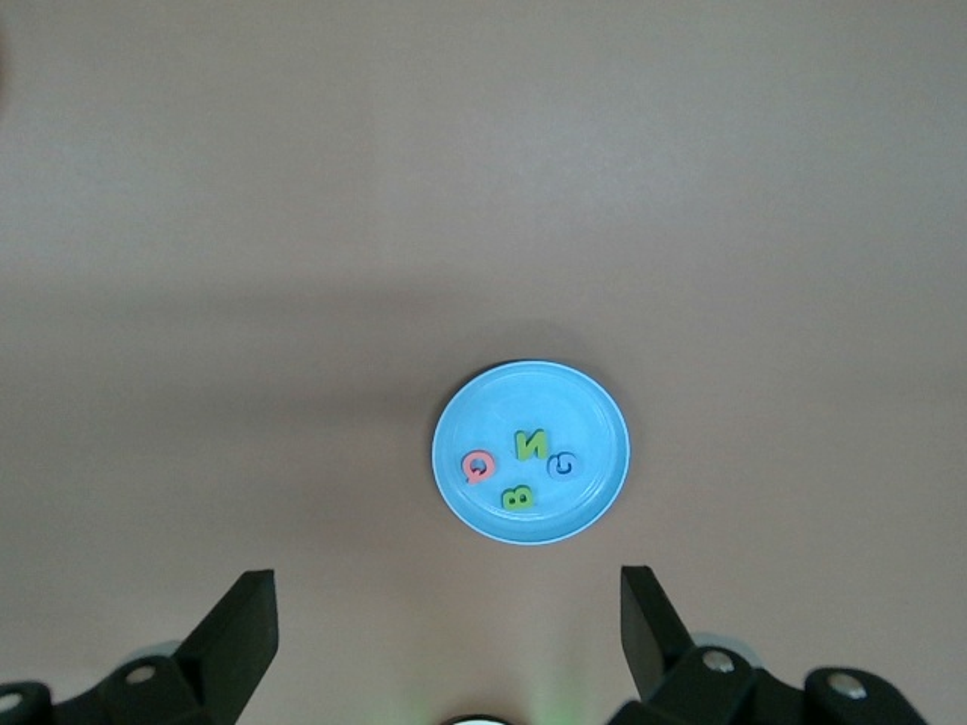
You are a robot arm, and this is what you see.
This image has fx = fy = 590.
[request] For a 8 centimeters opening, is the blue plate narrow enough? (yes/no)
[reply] No
